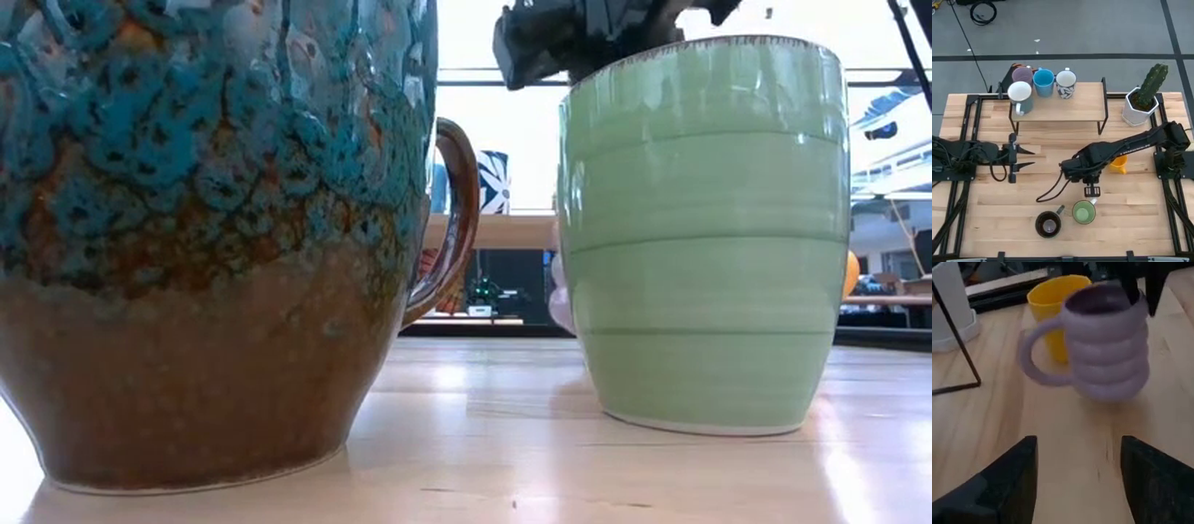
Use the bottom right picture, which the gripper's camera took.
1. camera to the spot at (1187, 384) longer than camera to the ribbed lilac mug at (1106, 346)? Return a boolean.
True
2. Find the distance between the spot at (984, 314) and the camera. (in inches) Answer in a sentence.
The estimated depth of the spot at (984, 314) from the camera is 25.6 inches.
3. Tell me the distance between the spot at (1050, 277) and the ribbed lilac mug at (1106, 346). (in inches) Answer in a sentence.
The estimated distance from the ribbed lilac mug at (1106, 346) to the spot at (1050, 277) is 17.2 inches.
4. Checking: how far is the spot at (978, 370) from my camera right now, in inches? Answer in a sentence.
Seen from the camera, the spot at (978, 370) lies at a depth of 19.3 inches.
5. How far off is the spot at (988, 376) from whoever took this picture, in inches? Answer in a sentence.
The camera's distance to the spot at (988, 376) comes out to 18.5 inches.
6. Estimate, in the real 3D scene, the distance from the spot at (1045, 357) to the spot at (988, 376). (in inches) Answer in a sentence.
Measured in 3D, the distance from the spot at (1045, 357) to the spot at (988, 376) is 3.7 inches.
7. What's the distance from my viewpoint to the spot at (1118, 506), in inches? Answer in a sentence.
The picture puts the spot at (1118, 506) at a depth of 10.6 inches.
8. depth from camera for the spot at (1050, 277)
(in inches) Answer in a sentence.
Relative to the camera, the spot at (1050, 277) sits at a depth of 26.1 inches.
